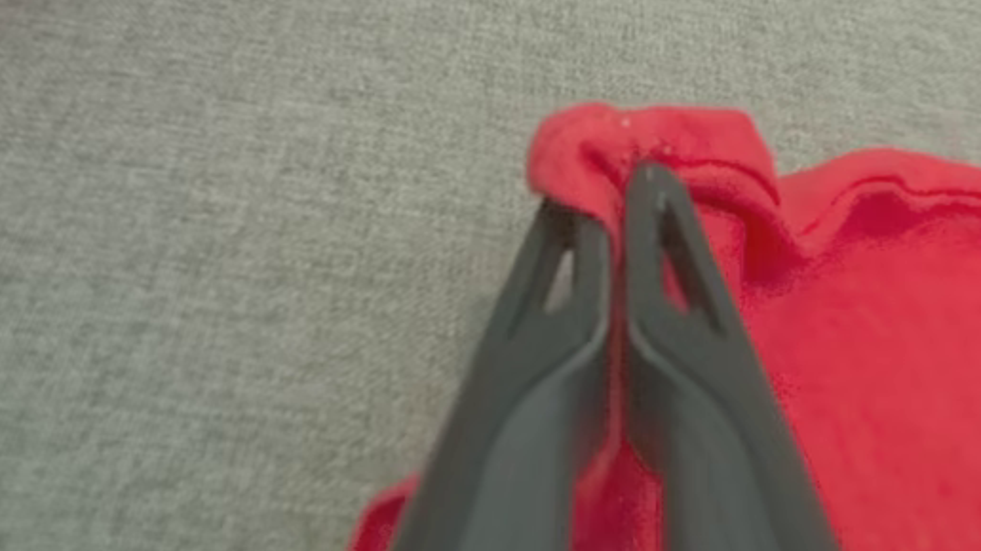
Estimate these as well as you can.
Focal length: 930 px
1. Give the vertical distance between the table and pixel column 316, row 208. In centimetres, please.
0.0
